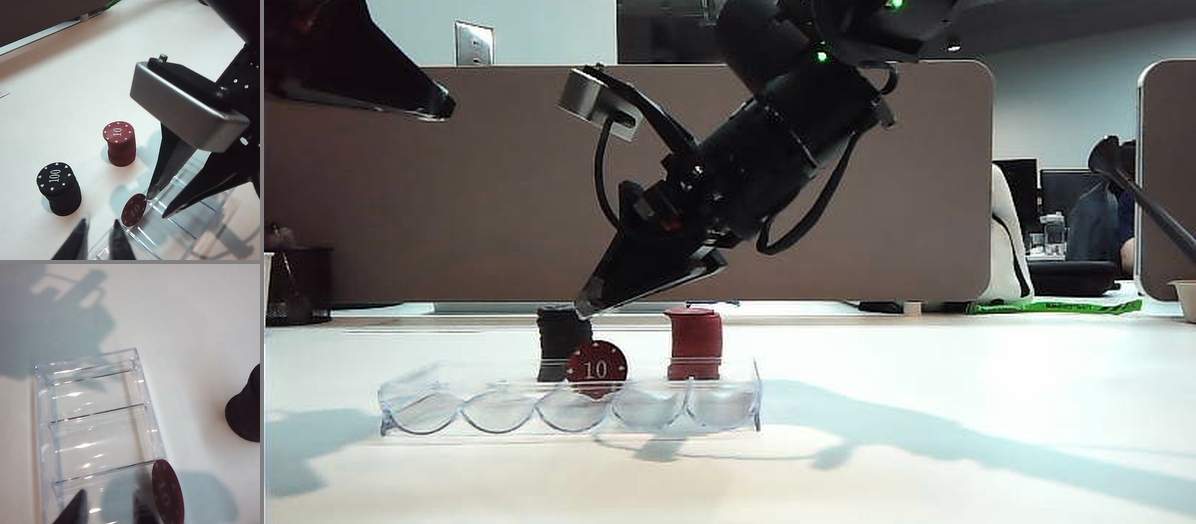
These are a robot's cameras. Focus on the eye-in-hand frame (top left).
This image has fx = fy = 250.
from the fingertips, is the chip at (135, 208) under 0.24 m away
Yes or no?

Yes

